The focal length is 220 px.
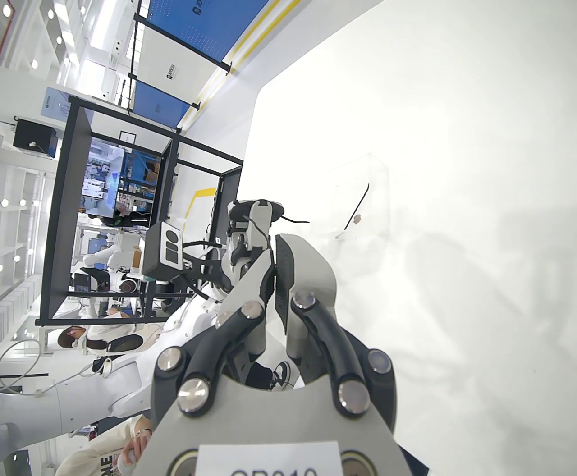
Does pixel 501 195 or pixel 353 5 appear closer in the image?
pixel 501 195

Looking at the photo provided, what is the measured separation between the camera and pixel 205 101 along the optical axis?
3.451 meters

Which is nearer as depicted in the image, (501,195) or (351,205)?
(501,195)

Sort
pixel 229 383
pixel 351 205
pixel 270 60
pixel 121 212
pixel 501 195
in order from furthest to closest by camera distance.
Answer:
1. pixel 121 212
2. pixel 270 60
3. pixel 351 205
4. pixel 501 195
5. pixel 229 383

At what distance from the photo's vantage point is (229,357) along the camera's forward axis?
0.071 metres

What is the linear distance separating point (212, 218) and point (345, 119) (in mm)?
1123

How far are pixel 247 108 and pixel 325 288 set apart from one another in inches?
97.68

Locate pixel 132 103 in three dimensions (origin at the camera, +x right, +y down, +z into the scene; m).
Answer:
(-2.578, -2.306, 3.629)

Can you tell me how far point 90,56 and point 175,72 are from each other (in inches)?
85.64

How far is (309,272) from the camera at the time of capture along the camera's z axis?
0.094 metres

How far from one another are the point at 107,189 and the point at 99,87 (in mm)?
2123

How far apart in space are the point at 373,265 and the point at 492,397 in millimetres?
163

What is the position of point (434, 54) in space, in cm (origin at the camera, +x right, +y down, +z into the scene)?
(19.7, -23.0, 24.9)

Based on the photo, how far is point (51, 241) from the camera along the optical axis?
0.632 meters

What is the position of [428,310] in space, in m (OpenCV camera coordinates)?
(0.156, 0.080, 0.222)

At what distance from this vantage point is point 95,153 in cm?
331.0

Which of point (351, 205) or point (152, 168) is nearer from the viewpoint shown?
point (351, 205)

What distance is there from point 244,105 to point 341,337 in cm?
262.1

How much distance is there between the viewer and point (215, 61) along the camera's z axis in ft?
8.660

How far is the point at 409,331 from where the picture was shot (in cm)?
23.3

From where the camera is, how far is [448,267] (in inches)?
8.39

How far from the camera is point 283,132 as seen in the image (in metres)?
0.502

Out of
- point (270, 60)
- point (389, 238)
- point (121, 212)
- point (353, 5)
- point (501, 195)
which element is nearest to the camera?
point (501, 195)
